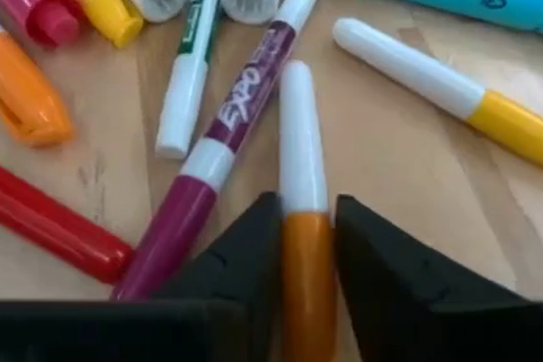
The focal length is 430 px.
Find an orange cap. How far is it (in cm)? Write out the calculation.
Pixel: (308, 277)
Edge pixels: (284, 294), (335, 293)
Size in pixels = √((335 - 284)² + (294 - 293)²) = 51 px
Actual size ≈ 1.1 cm
Depth = focal length · actual size / size in pixels = 430 · 1.1 / 51 = 9.3 cm
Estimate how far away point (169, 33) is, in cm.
13.5
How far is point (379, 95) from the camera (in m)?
0.135
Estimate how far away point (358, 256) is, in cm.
8.5
